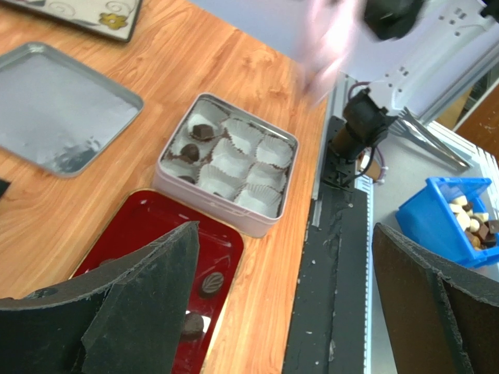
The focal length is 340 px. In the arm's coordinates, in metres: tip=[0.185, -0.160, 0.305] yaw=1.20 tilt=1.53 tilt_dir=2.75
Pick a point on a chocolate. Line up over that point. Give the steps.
Chocolate: at (213, 282)
Going straight down, the gripper lands at: (171, 357)
Gap right in the picture ≈ 0.030 m
Gap up in the picture ≈ 0.085 m
Picture right, in the arm's axes = (cos(yaw), sin(yaw)) = (cos(1.20), sin(1.20)) = (0.362, 0.932)
Picture up, in the arm's axes = (-sin(yaw), cos(yaw)) = (-0.932, 0.362)
Move = gap right · picture right + gap up · picture up = 0.030 · (0.362, 0.932) + 0.085 · (-0.932, 0.362) = (-0.068, 0.059) m
Goal = tip + move = (0.185, -0.160) + (-0.068, 0.059) = (0.117, -0.101) m
Distance to move = √((-0.068)² + 0.059²) = 0.090 m
Lined up before moving (within 0.02 m)? 0.090 ≥ 0.02, so no
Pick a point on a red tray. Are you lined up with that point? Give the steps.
Red tray: at (150, 214)
Going straight down, the gripper lands at: (171, 357)
Gap right in the picture ≈ -0.062 m
Gap up in the picture ≈ 0.166 m
Picture right, in the arm's axes = (cos(yaw), sin(yaw)) = (cos(1.20), sin(1.20)) = (0.362, 0.932)
Picture up, in the arm's axes = (-sin(yaw), cos(yaw)) = (-0.932, 0.362)
Move = gap right · picture right + gap up · picture up = -0.062 · (0.362, 0.932) + 0.166 · (-0.932, 0.362) = (-0.177, 0.002) m
Goal = tip + move = (0.185, -0.160) + (-0.177, 0.002) = (0.008, -0.158) m
Distance to move = √((-0.177)² + 0.002²) = 0.177 m
Lined up (within 0.02 m)? 0.177 ≥ 0.02, so no
